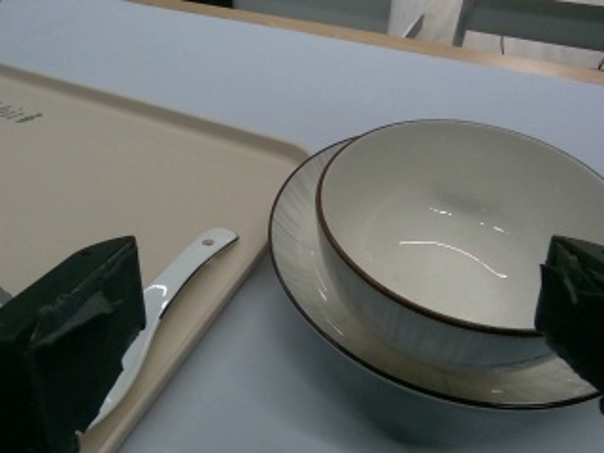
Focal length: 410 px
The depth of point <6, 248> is 230 mm.
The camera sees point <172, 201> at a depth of 259 mm.
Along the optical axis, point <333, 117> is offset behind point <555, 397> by 198 mm.
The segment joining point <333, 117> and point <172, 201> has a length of 153 mm.
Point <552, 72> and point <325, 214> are 433 mm apart.
